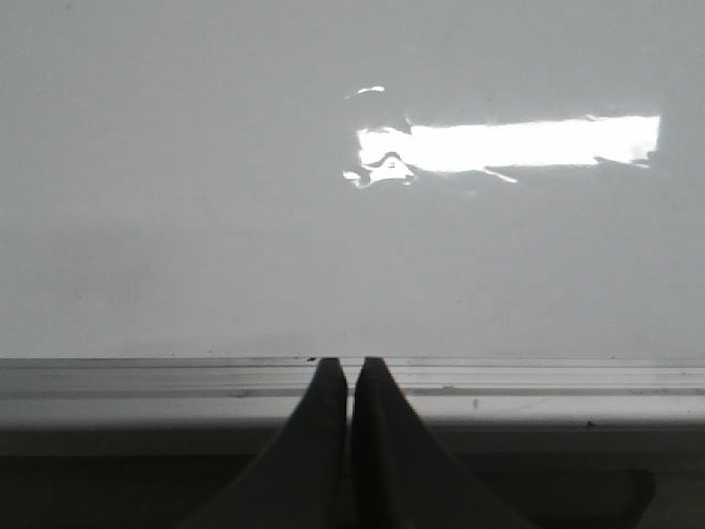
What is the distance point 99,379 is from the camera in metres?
0.166

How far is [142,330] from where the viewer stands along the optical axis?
17.9 cm

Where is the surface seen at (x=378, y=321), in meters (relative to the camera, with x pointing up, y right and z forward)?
(-0.026, 0.008, 0.182)

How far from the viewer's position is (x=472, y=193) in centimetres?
19.5

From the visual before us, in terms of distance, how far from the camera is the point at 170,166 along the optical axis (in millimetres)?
193

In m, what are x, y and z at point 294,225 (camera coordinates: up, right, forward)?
(0.006, -0.021, 0.189)

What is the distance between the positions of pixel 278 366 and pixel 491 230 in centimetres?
8.7

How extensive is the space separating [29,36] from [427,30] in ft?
0.486

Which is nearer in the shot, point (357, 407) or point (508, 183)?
point (357, 407)

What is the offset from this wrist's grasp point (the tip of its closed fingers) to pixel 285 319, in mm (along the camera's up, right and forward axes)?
(8, -22, 64)

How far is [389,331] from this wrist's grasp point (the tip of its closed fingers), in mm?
65

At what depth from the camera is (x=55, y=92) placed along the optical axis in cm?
19.7

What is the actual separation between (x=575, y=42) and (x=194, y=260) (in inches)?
6.50

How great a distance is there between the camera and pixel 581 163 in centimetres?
19.9

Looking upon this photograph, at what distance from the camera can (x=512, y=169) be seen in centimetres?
19.8

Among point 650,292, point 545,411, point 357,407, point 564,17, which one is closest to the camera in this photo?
point 357,407

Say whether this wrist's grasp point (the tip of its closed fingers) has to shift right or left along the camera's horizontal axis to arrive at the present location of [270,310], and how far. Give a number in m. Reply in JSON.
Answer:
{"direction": "left", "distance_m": 0.027}

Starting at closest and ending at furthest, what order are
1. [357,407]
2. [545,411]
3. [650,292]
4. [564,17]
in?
[357,407] < [545,411] < [650,292] < [564,17]

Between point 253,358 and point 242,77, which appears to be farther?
point 242,77

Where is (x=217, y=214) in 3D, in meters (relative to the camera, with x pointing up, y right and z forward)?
(0.010, -0.047, 0.189)

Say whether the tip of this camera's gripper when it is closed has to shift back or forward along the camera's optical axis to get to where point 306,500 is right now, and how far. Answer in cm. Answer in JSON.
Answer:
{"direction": "back", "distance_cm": 5.1}

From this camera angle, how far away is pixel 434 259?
0.617 feet

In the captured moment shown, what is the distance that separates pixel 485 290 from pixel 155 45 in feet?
0.491

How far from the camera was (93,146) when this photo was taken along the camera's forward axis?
7.59 inches

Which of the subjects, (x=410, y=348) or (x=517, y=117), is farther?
(x=517, y=117)

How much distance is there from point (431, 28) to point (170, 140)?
10.7cm

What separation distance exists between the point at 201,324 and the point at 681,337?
0.161 metres
